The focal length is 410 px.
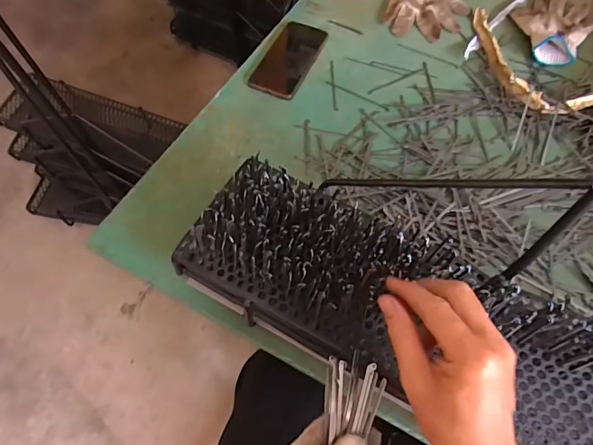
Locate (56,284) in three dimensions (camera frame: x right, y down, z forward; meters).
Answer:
(-0.654, 0.169, 1.117)

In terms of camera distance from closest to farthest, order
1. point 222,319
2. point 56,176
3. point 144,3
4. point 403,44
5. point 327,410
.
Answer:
point 327,410, point 222,319, point 403,44, point 56,176, point 144,3

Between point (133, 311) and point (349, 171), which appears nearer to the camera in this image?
point (349, 171)

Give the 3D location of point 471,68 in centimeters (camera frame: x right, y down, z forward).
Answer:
(28.9, -25.4, 67.8)

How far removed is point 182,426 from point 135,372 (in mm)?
182

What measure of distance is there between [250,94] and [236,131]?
0.07 metres

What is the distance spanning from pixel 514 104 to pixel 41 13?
175.4 cm

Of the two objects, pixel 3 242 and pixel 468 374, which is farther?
pixel 3 242

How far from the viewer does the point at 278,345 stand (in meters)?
0.44

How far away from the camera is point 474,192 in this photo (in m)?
0.55

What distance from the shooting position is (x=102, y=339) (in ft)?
3.54

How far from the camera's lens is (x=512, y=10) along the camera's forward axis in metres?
0.72

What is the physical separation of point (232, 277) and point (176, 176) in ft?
0.71

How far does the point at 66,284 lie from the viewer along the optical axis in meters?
1.12

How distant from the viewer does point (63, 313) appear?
109.2cm

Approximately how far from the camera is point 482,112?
0.63 metres

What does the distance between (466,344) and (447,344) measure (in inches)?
0.46

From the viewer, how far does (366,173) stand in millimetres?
565

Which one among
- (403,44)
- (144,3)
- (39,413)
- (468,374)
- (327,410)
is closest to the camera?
(468,374)

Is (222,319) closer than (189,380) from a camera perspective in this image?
Yes

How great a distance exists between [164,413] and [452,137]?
88.5 centimetres

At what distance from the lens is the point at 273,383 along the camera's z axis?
1.812 feet

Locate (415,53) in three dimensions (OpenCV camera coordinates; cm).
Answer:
(20.2, -28.5, 69.3)
